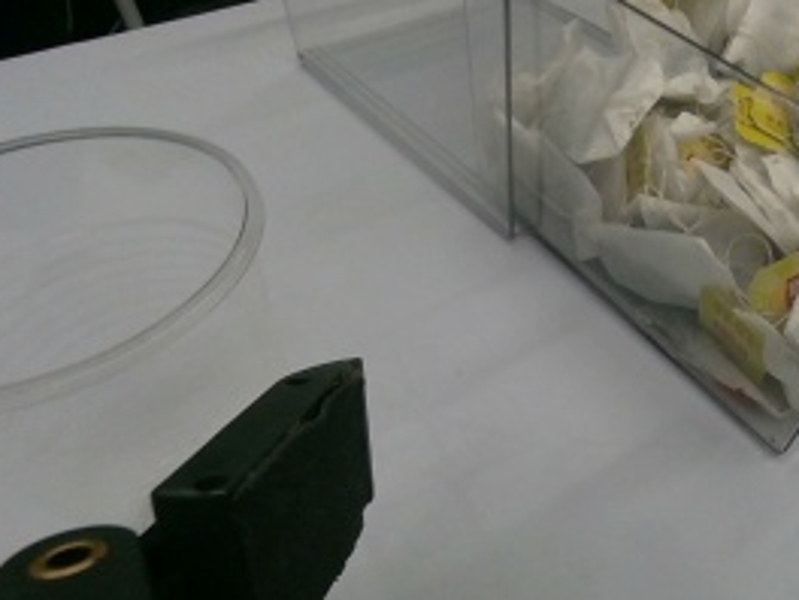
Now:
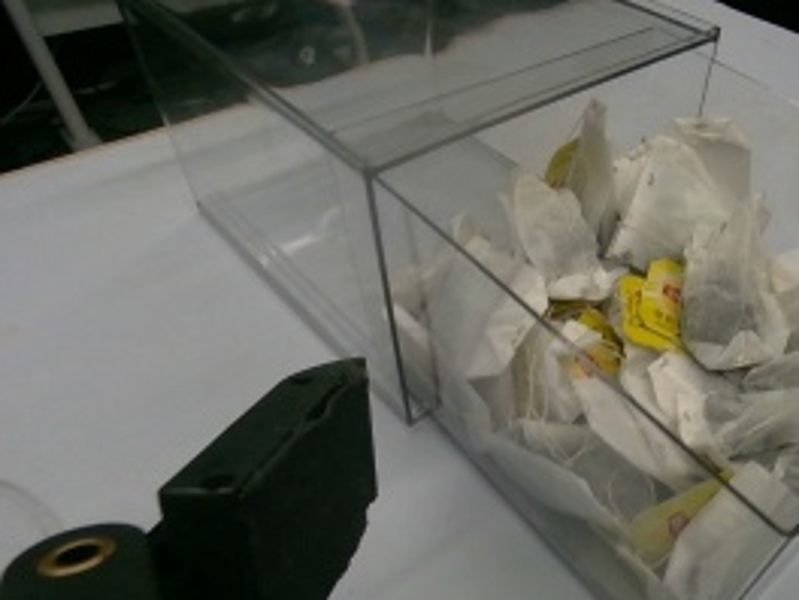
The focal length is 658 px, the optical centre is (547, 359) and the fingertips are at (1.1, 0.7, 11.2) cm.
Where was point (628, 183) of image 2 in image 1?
[740, 0]
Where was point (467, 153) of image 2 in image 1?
out of view
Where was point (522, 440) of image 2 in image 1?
[637, 219]
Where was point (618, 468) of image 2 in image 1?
[736, 237]
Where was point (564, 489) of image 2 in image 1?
[680, 258]
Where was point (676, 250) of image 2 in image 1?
[788, 63]
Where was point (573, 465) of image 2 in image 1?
[691, 233]
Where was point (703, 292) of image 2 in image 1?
out of view
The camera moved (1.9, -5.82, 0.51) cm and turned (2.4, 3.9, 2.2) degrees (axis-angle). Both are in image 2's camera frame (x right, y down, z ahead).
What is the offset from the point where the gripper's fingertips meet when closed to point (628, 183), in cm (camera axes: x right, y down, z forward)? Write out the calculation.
Same point in image 1: (740, 0)
Lens distortion: small
Without the rotation = (740, 0) rotated by (-2.4, -3.9, -2.2) degrees = (676, 35)
Disparity in y = 35 - 183 = -148 px
Pixels from centre = 35 - 359 = -324 px
Depth = (focal length * move down - pixels from centre * move ahead) / disparity = (658 * (-5.82) - (-324) * 0.51) / (-148) = (-3829.56 - (-165.24)) / (-148) = -3664.32 / (-148) = 24.8 cm
Right of the camera = (x - centre x) * depth / focal length = (628 - 547) * 24.8 / 658 = 3.1 cm
Down from the camera = (y - centre y) * depth / focal length = (183 - 359) * 24.8 / 658 = -6.6 cm
From the fingertips = (right, down, depth) - fingertips = (3.1, -6.6, 24.8) - (1.1, 0.7, 11.2) = (2.0, -7.3, 13.6) cm
Would the fingertips close on that exact spot? no
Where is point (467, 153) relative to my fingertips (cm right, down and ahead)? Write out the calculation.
Same point in image 1: out of view, so can't triangulate
Estimated depth ~ 21.0 cm
Right of the camera = (x - centre x) * depth / focal length = (467 - 547) * 21.0 / 658 = -2.6 cm
Down from the camera = (y - centre y) * depth / focal length = (153 - 359) * 21.0 / 658 = -6.6 cm
From the fingertips = (right, down, depth) - fingertips = (-2.6, -6.6, 21.0) - (1.1, 0.7, 11.2) = (-3.7, -7.3, 9.8) cm
Would the fingertips close on that exact spot? no
